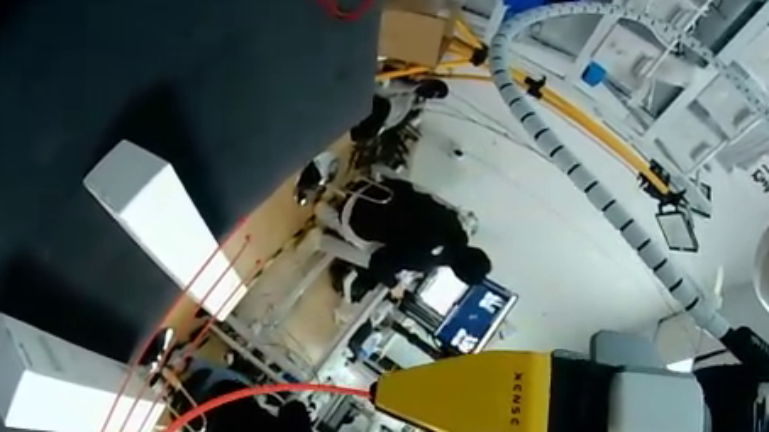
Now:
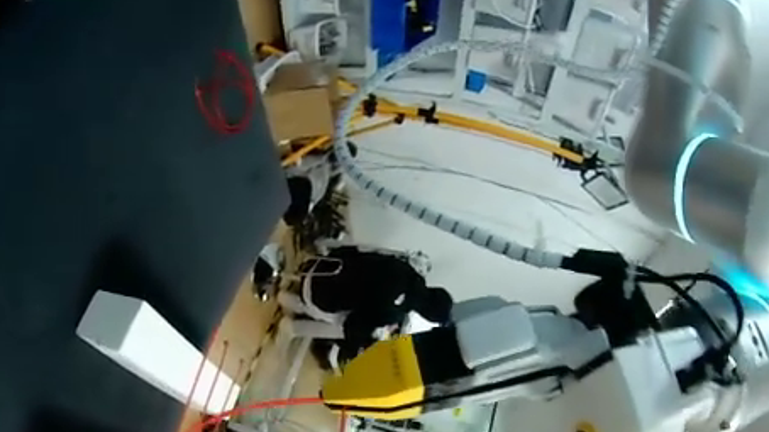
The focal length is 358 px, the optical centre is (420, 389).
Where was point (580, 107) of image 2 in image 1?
[685, 143]
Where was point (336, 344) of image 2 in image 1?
[355, 271]
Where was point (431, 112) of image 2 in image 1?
[537, 85]
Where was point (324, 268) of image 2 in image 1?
[373, 194]
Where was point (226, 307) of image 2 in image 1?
[260, 200]
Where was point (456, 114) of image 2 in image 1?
[562, 97]
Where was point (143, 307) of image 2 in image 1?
[165, 171]
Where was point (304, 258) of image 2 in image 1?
[355, 177]
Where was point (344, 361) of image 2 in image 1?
[358, 290]
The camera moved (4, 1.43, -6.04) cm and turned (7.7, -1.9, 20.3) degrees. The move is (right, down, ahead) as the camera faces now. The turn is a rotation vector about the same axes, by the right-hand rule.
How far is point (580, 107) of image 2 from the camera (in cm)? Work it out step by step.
Match in image 1: (685, 143)
Lens distortion: too large to triangulate
Estimated depth ≈ 111.1 cm
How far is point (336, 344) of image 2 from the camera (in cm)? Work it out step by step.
Match in image 1: (355, 271)
Lens distortion: small
Without the rotation = (355, 271) rotated by (-7.7, 1.9, -20.3) degrees = (341, 348)
Parallax in x = 341 - 336 = 5 px, too small to triangulate
Estimated depth ≈ 322.0 cm
